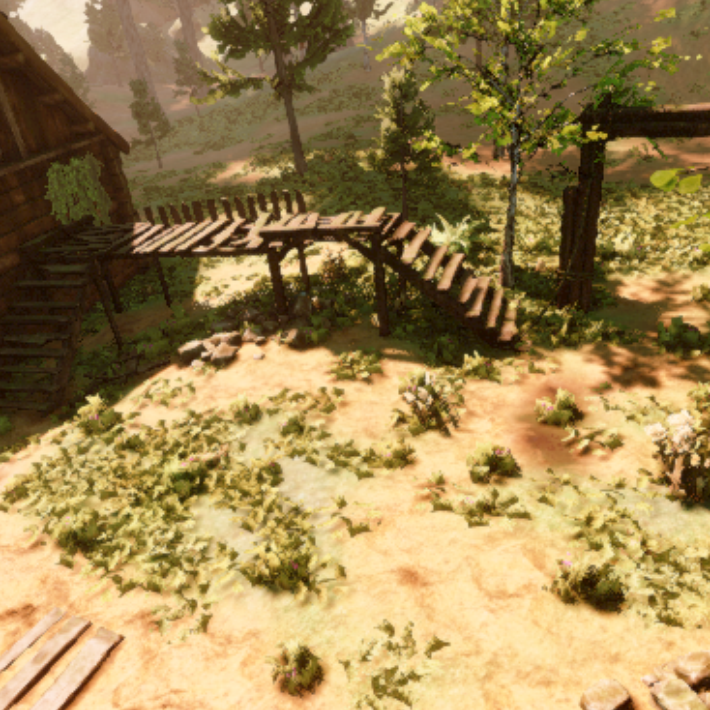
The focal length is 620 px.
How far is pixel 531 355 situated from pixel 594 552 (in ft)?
15.5

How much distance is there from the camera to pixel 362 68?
120ft

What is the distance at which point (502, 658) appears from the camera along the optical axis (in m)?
5.68

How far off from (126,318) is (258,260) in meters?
3.88

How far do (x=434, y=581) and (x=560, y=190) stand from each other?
15.3m

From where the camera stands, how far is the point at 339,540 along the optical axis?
7365mm

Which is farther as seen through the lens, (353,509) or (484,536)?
(353,509)

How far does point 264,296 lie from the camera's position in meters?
13.7

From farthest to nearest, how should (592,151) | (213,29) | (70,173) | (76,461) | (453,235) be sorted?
1. (213,29)
2. (70,173)
3. (453,235)
4. (592,151)
5. (76,461)

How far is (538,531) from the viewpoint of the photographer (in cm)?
722

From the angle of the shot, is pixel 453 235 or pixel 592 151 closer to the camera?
pixel 592 151

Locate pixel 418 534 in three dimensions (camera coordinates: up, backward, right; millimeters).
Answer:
(-2215, -7337, 773)

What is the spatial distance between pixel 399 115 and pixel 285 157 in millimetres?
8812

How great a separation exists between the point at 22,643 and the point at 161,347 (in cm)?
678

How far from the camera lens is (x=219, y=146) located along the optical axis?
32927mm

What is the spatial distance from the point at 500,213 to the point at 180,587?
1380cm

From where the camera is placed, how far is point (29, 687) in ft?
19.2

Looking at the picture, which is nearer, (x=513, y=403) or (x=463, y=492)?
(x=463, y=492)

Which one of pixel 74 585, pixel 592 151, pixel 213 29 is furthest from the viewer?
pixel 213 29

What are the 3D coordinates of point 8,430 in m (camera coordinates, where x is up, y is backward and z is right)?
(-1.41, -10.98, -6.35)

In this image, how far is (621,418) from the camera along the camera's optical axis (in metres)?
9.26

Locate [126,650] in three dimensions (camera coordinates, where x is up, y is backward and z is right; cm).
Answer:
(-318, -617, -245)

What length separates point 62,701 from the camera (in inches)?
221
